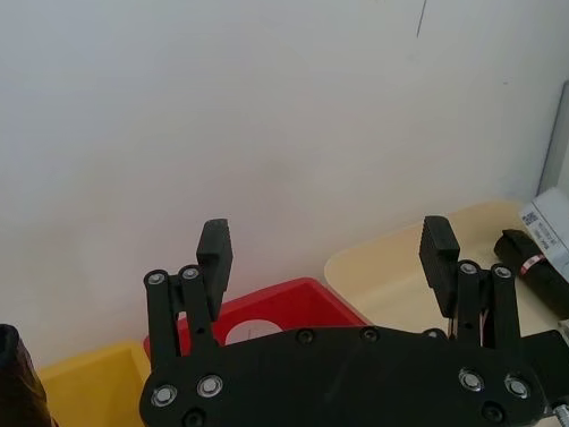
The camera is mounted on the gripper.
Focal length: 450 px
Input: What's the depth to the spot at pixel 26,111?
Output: 13.4 in.
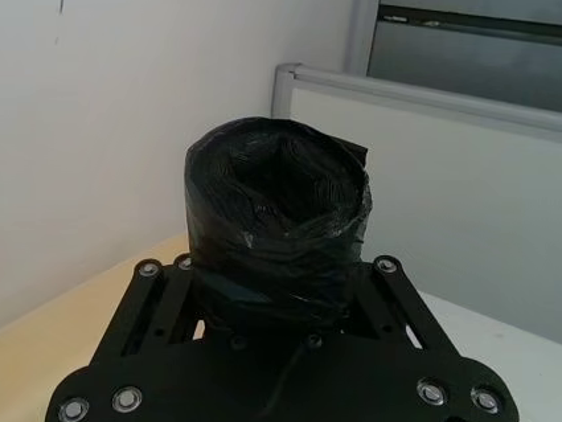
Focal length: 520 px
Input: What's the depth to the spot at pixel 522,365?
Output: 24.4 in.
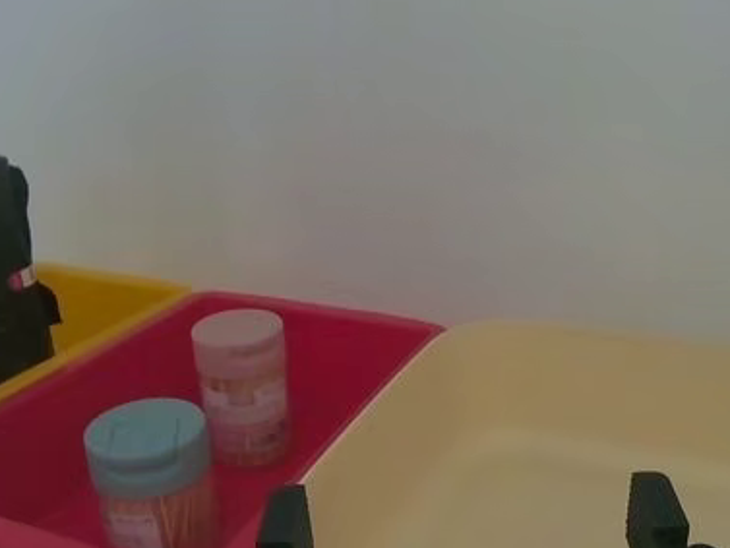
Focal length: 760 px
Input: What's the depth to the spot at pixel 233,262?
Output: 23.3 in.
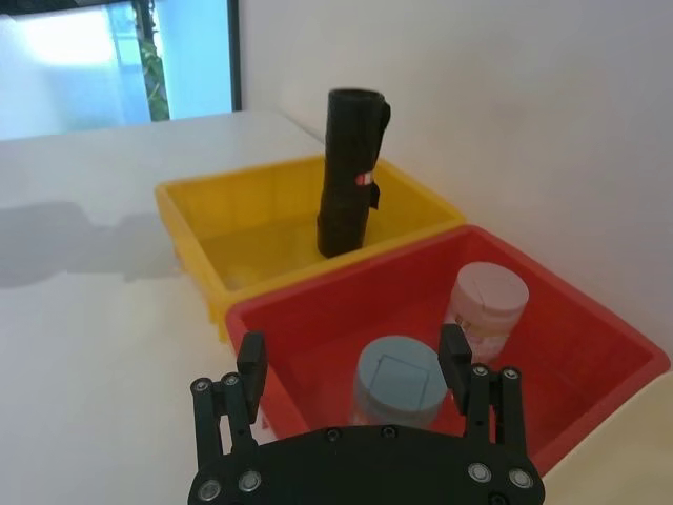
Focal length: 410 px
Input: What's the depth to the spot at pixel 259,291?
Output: 10.8 in.
